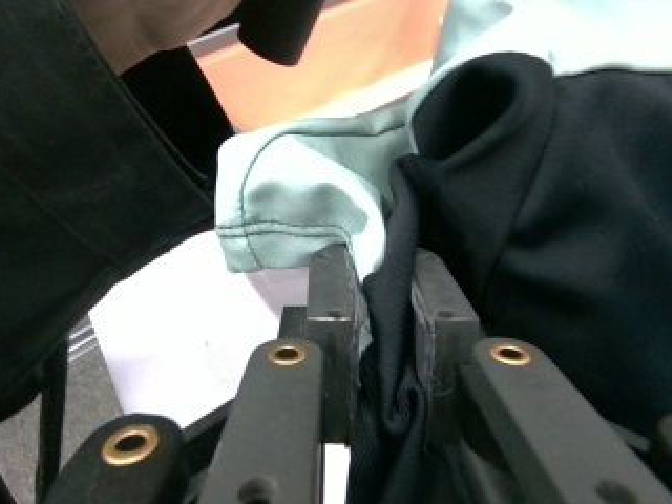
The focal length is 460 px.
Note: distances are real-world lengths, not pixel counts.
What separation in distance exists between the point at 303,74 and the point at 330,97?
0.108 ft

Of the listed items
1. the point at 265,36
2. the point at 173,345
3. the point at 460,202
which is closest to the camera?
the point at 460,202

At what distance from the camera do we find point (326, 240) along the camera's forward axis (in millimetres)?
111

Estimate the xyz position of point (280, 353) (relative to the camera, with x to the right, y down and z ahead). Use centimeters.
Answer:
(-0.9, 1.6, 7.2)

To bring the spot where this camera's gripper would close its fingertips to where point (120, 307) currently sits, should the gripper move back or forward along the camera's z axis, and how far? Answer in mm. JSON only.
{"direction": "forward", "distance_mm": 154}

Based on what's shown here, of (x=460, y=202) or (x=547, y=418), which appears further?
(x=460, y=202)

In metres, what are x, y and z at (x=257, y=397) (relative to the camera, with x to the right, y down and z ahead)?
(-0.011, 0.020, 0.061)

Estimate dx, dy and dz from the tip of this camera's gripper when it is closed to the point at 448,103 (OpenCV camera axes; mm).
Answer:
(20, -45, 0)

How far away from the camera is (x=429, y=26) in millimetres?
406

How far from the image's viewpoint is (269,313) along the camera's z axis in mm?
245

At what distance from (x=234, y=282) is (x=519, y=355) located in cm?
21.6

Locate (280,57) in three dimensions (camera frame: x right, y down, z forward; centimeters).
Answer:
(-1.9, -6.6, 15.4)

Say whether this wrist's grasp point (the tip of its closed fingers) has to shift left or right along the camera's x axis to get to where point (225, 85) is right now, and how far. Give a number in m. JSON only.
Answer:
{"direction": "left", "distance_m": 0.094}

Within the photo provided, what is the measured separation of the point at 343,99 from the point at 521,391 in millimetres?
376

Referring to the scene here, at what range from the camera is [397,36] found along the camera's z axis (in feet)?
1.31

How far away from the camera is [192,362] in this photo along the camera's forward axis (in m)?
0.23

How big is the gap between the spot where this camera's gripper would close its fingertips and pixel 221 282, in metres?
0.17

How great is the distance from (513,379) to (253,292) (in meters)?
0.21

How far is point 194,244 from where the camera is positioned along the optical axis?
0.30 metres

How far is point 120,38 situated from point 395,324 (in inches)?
4.68

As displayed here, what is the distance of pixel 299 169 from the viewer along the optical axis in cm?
10.1

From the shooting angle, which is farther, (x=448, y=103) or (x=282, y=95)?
(x=282, y=95)

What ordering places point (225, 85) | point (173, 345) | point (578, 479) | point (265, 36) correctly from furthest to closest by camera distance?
point (225, 85), point (173, 345), point (265, 36), point (578, 479)

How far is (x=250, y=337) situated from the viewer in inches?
9.26

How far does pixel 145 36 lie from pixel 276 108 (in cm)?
25.4

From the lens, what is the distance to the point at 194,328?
246mm

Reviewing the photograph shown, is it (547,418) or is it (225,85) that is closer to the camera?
(547,418)
